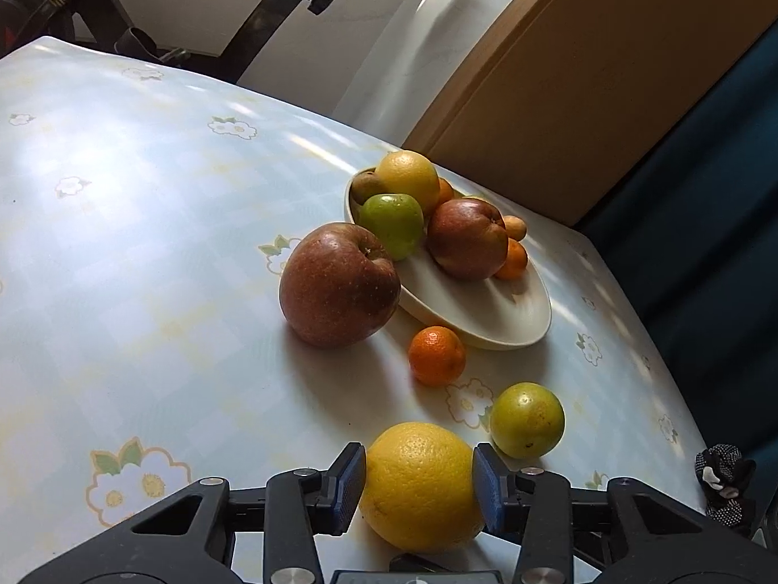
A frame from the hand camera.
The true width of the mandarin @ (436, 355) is 3.4 cm.
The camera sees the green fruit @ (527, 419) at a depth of 23.9 cm.
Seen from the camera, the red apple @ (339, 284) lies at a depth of 19.4 cm.
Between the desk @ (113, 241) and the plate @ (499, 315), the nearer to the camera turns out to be the desk.
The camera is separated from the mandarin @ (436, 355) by 24.3 cm.
